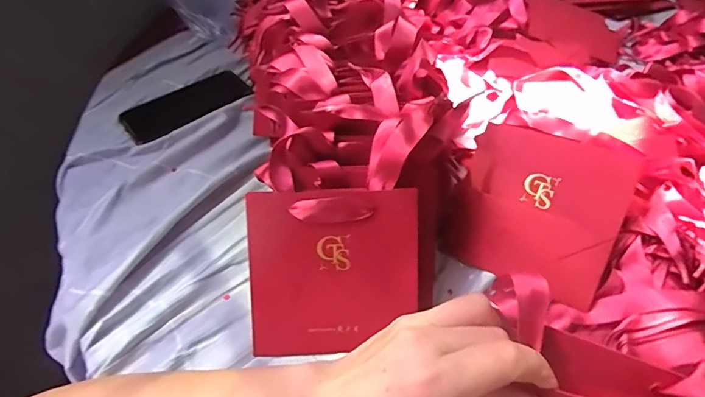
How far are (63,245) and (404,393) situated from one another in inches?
15.49

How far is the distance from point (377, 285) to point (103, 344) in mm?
240

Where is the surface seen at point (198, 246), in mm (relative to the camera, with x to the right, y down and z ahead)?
(-155, 48, 426)

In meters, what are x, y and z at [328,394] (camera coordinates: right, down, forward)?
(-0.013, 0.106, 0.229)

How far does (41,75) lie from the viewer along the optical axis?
82.6 cm

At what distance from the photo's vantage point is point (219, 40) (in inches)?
26.23

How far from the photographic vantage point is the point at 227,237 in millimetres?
438

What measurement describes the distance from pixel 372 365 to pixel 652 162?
341mm

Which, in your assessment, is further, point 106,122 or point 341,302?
point 106,122

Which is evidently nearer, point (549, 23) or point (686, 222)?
point (686, 222)

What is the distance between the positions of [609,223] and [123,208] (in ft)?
1.556

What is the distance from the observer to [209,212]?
1.470 feet

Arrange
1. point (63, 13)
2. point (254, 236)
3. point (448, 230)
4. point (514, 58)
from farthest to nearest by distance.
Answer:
point (63, 13), point (514, 58), point (448, 230), point (254, 236)

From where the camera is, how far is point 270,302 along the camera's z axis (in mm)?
351

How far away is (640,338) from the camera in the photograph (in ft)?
1.063

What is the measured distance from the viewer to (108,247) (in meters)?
0.426

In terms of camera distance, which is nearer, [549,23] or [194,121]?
[194,121]

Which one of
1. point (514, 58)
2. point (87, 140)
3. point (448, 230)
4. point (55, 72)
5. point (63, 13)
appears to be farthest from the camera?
point (55, 72)

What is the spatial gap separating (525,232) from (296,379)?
254 millimetres

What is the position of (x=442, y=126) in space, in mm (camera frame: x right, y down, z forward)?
(79, -63, 371)

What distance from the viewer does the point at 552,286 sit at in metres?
0.372

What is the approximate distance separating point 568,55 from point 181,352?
621mm

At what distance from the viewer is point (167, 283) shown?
1.315 ft
